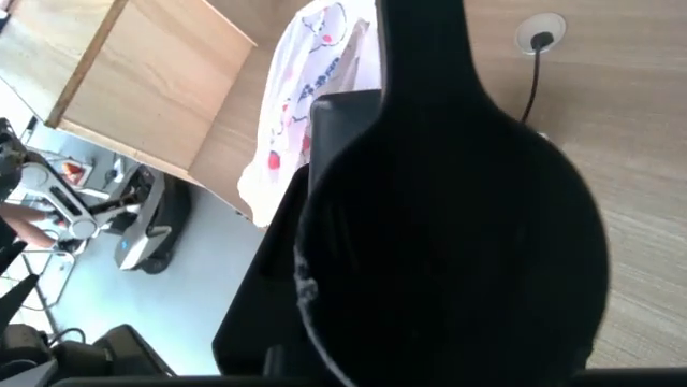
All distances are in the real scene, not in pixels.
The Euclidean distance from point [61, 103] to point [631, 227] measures 80.8 cm.
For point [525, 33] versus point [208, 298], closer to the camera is point [525, 33].
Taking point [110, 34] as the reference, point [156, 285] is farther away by 132.8 cm.
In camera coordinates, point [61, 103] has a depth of 58.7 cm.
